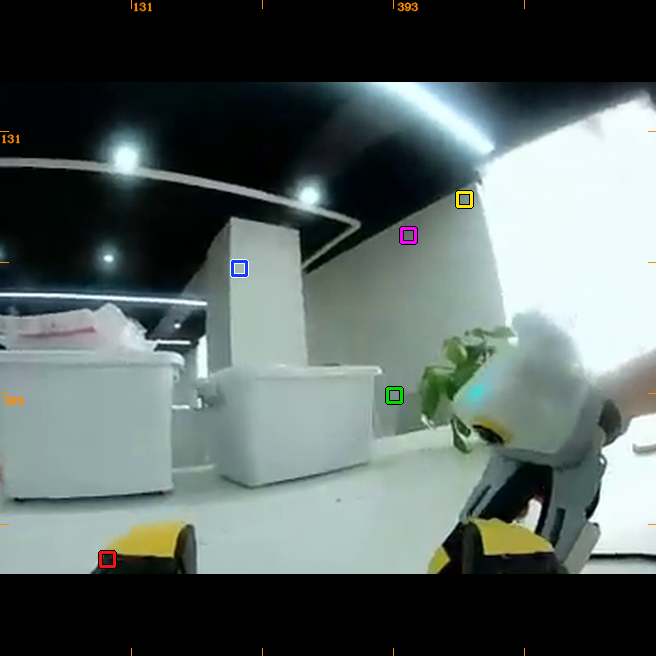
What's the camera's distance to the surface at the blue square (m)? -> 3.04
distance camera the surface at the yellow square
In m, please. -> 2.78
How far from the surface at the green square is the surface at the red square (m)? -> 3.34
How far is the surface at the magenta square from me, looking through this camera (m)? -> 3.32
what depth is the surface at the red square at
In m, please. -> 0.06
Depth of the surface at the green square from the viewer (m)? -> 3.28
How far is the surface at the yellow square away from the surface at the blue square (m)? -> 2.04
